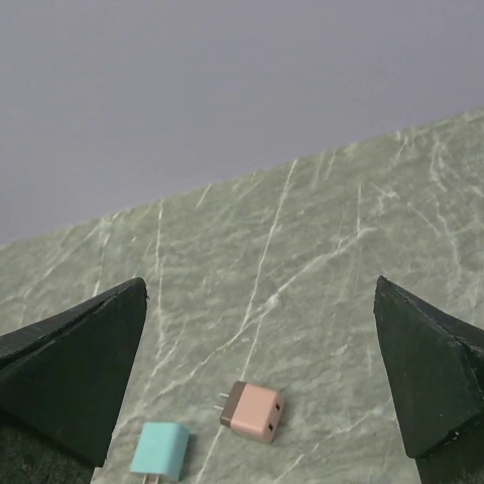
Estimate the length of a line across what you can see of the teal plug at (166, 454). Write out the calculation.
True span ≈ 4.3 cm
Edge pixels: (137, 447), (183, 458)
Apparent span = √((183 − 137)² + (458 − 447)²) = 47 px
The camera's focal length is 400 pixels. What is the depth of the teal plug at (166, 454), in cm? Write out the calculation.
Depth = focal length × true span ÷ apparent span = 400 × 4.3 ÷ 47 = 36.6 cm
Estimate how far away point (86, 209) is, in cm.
71.6
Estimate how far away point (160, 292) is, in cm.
52.3
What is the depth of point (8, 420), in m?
0.074
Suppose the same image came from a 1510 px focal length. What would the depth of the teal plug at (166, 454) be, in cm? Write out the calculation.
Depth = focal length × true span ÷ apparent span = 1510 × 4.3 ÷ 47 = 138.1 cm
